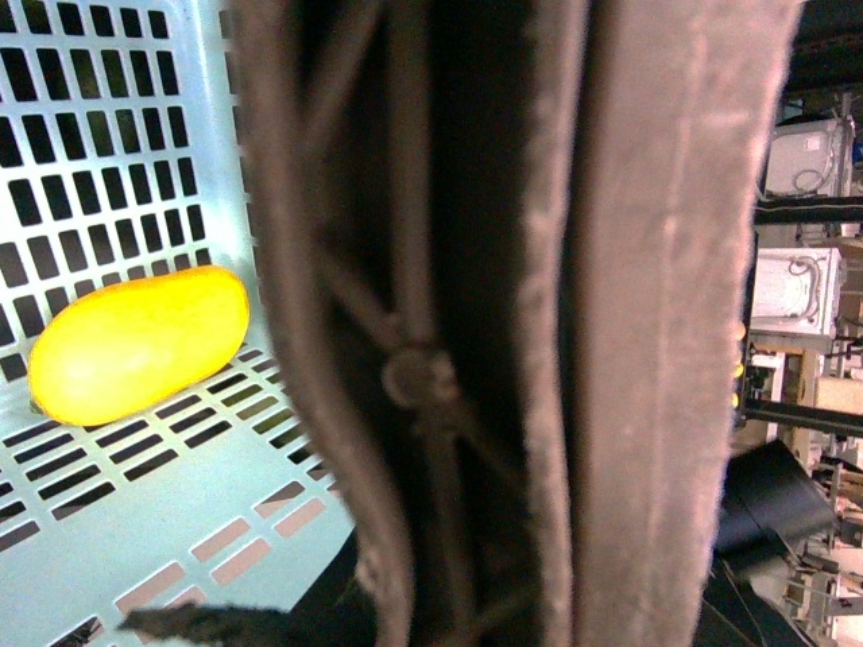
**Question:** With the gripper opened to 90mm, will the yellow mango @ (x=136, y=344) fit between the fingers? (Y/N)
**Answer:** Y.

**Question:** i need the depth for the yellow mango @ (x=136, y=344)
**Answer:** Somewhere near 258mm.

